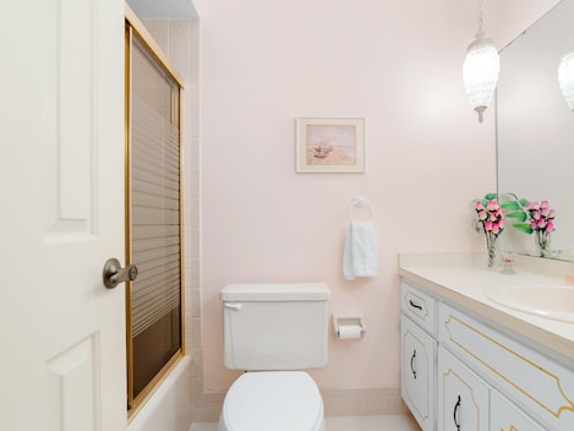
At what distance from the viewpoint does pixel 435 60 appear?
169cm

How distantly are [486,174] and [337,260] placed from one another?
3.13ft

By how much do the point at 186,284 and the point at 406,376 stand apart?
1221mm

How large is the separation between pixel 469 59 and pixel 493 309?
1.22 m

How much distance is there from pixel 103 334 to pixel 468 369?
1.09 m

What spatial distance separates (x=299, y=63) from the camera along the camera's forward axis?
1689 mm

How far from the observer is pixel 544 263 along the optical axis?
1391 mm

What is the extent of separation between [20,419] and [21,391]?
0.04 meters

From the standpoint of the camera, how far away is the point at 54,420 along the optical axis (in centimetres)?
54

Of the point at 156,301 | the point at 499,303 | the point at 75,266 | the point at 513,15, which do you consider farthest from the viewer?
the point at 513,15

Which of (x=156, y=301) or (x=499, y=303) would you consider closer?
(x=499, y=303)

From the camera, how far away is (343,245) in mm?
1666

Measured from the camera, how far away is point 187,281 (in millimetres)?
1661

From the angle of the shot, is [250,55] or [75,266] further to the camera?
[250,55]

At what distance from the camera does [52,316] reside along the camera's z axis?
538 mm

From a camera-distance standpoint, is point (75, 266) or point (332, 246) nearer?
point (75, 266)

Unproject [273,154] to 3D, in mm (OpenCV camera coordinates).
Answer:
(-64, -316, 1673)

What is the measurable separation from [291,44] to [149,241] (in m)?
1.23

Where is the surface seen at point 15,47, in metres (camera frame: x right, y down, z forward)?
(-0.39, -0.24, 0.49)

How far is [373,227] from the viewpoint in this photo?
166 cm

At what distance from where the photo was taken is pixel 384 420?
5.26 ft

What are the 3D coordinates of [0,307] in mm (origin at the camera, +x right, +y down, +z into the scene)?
(-383, 125, 447)

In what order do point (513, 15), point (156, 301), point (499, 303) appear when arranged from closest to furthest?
point (499, 303) < point (156, 301) < point (513, 15)
